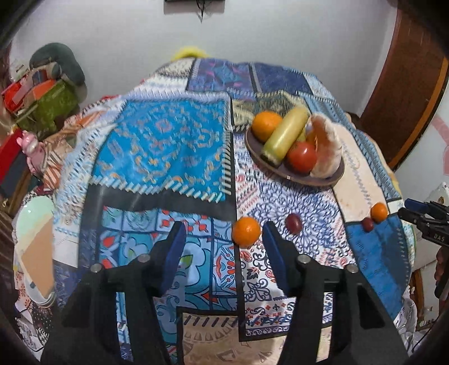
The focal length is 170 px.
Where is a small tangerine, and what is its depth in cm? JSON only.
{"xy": [246, 232], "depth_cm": 18.0}
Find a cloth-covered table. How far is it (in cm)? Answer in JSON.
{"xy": [168, 140], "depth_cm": 26.5}
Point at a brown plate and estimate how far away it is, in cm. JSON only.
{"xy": [331, 180], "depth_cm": 24.1}
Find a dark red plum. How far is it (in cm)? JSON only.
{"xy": [293, 223], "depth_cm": 20.3}
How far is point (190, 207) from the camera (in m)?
0.212
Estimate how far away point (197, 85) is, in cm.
41.1
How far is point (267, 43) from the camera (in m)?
1.000
